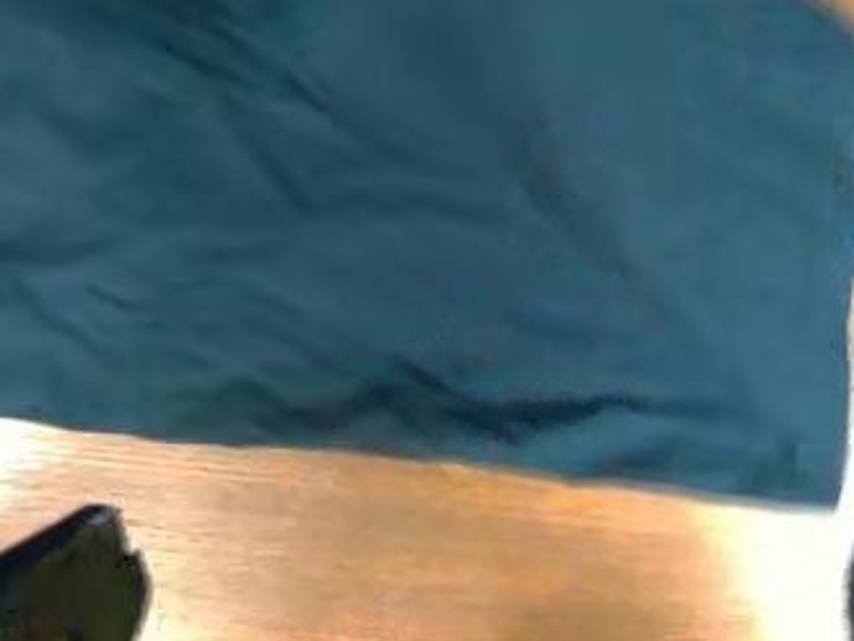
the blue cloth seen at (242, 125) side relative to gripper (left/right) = left
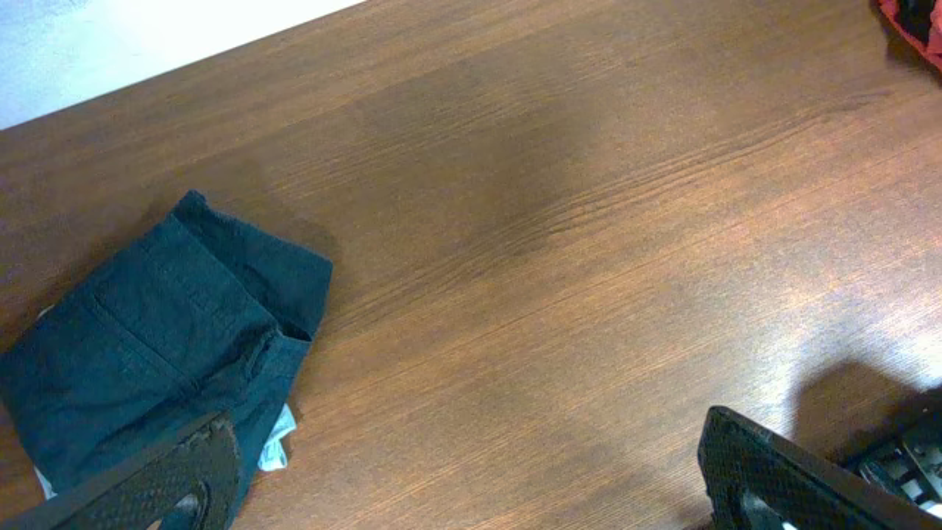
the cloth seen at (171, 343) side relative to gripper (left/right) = left
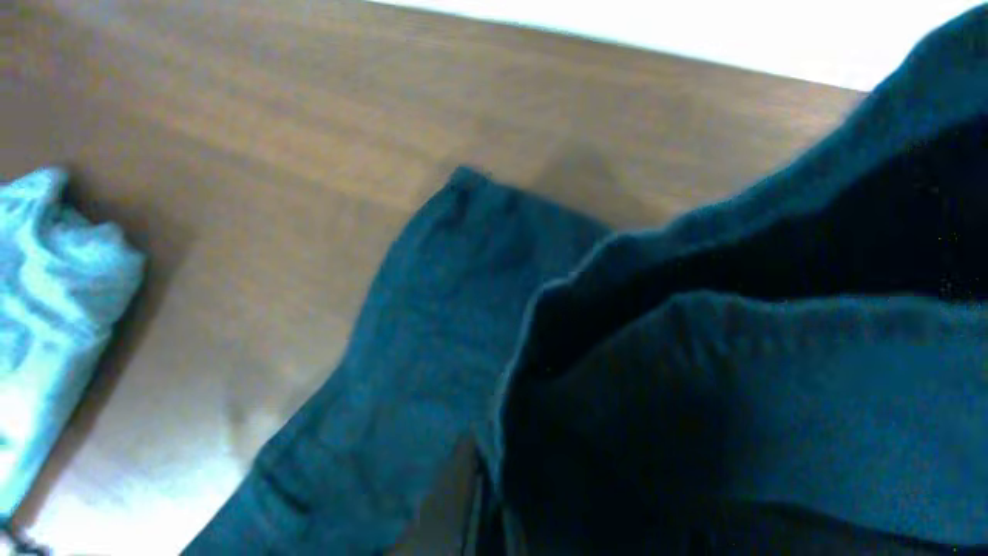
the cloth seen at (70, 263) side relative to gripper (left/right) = left
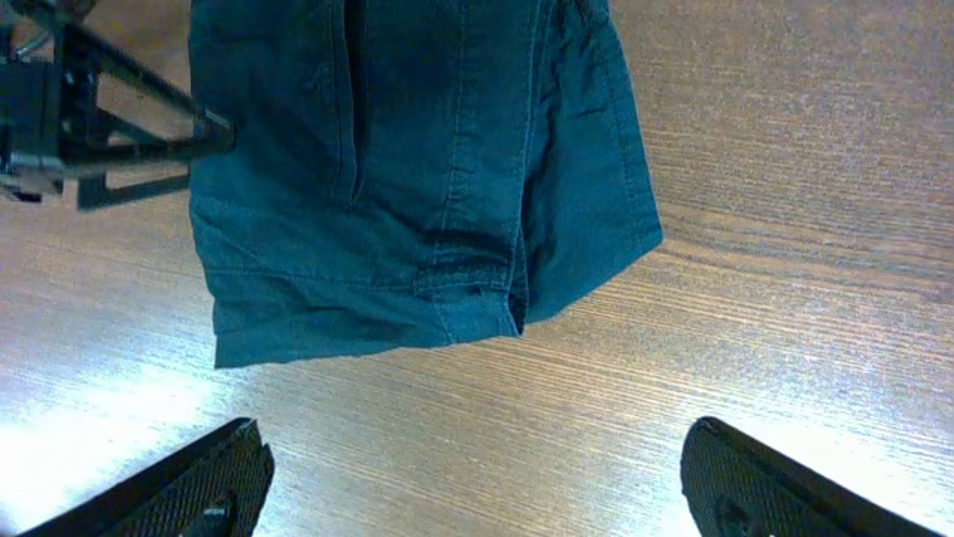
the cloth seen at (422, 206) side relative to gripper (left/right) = left
